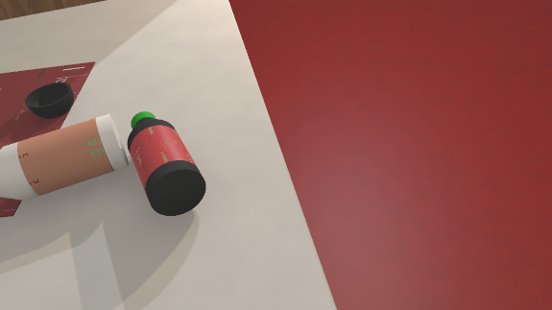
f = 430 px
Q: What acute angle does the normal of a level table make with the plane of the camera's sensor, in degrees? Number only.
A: 41
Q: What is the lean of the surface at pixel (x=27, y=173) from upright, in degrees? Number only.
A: 27
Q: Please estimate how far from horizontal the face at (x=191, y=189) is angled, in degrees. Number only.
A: 90
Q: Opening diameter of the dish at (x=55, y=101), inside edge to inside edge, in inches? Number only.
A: 2
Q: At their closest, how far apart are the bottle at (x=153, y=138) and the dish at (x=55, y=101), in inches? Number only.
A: 5
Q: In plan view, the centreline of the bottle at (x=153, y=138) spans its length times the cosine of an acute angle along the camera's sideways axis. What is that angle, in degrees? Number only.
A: 62
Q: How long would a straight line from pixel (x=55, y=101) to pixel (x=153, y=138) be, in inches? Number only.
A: 10
